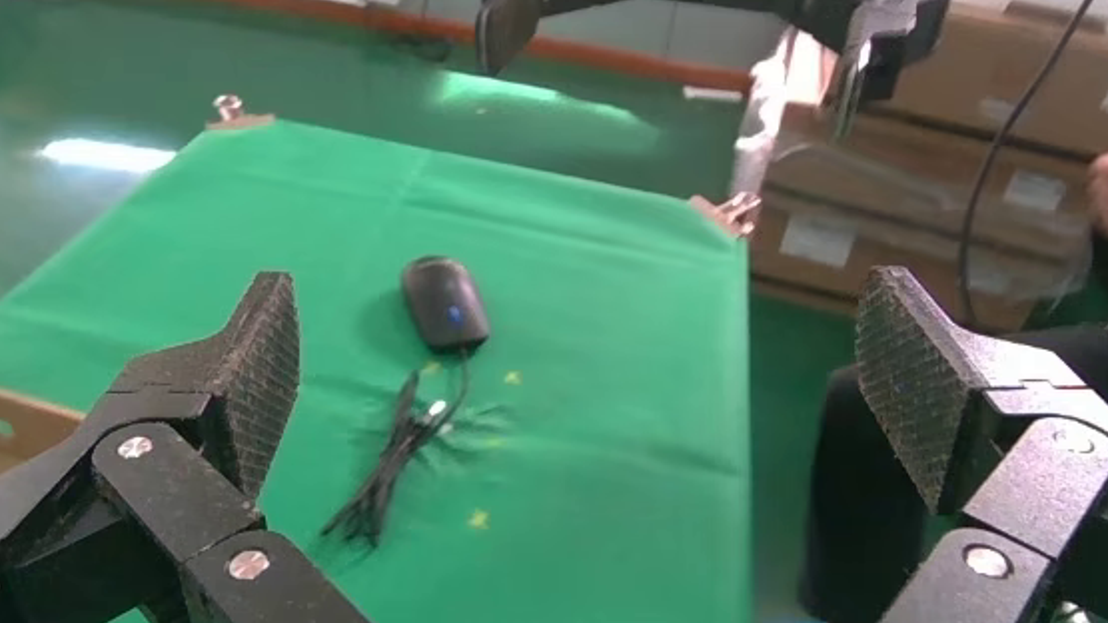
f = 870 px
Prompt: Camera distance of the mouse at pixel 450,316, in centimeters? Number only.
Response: 68.0

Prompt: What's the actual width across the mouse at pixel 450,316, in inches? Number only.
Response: 2.3

